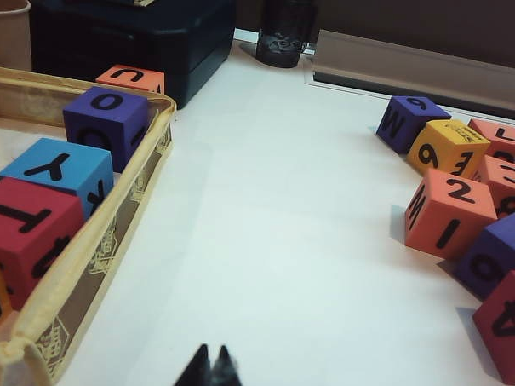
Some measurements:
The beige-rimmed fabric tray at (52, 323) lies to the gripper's left.
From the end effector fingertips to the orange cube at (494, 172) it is 34 cm.
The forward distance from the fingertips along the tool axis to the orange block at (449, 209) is 19 cm.
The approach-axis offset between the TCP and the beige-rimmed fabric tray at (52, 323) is 6 cm.
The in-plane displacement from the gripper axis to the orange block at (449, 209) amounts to 16 cm right and 7 cm down.
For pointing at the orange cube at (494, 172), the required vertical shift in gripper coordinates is down.
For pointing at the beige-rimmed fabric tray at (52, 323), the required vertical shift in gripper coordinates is down.
